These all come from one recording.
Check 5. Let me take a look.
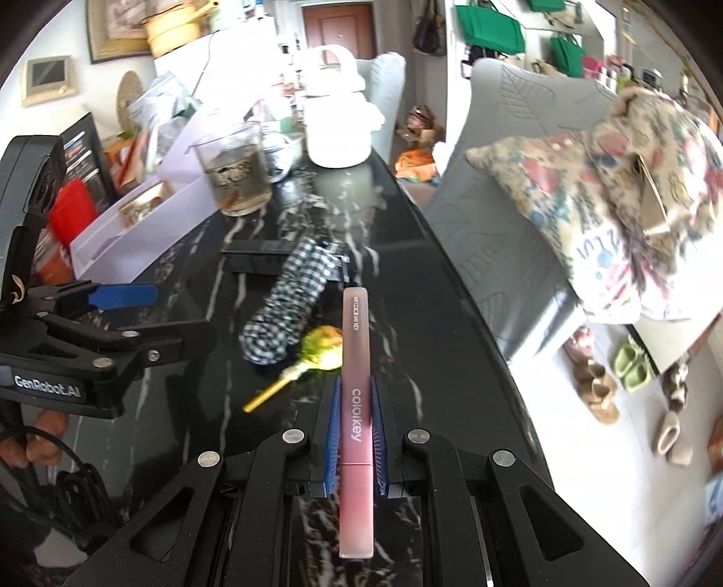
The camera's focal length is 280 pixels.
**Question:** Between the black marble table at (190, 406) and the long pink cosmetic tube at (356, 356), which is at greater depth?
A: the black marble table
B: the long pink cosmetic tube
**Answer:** A

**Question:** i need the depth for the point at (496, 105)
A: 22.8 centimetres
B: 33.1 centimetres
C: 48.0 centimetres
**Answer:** B

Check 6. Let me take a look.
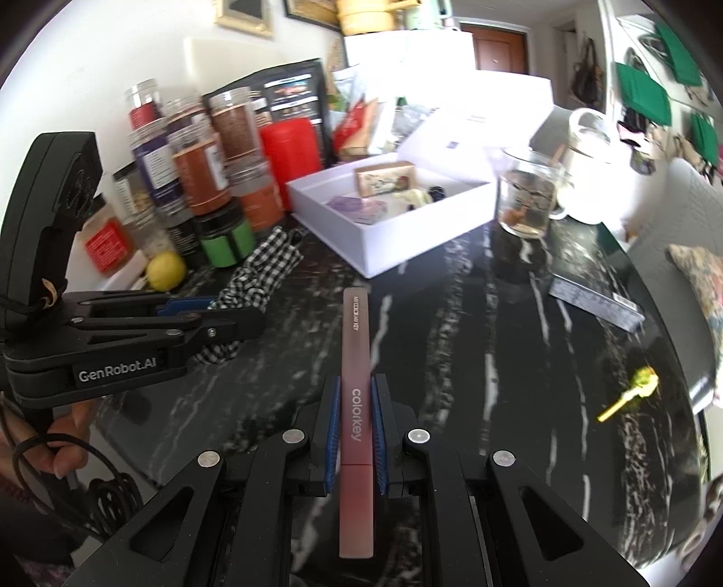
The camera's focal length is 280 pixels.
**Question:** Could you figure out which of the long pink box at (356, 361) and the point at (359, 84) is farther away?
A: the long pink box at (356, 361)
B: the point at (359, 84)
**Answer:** B

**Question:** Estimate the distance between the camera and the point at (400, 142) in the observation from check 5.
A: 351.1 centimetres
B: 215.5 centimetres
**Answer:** B

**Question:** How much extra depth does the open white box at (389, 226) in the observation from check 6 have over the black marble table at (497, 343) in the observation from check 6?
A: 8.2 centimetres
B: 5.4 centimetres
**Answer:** B

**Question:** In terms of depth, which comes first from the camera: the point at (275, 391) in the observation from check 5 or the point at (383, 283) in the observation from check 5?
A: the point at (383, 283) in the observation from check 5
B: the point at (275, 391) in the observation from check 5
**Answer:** B

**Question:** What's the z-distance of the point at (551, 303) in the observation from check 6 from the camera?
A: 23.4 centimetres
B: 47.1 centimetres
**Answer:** A

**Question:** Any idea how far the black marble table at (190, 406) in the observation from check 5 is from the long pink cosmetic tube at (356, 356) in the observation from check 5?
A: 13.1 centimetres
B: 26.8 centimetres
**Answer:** A

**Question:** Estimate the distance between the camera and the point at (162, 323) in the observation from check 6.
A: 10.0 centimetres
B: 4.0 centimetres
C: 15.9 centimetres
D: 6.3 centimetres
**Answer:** A

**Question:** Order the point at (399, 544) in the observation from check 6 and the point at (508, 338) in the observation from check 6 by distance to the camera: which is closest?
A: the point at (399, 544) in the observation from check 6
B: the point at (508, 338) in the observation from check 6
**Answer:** A

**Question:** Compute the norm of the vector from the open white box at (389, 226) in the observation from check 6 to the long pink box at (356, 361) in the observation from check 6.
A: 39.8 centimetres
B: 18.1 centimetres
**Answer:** B

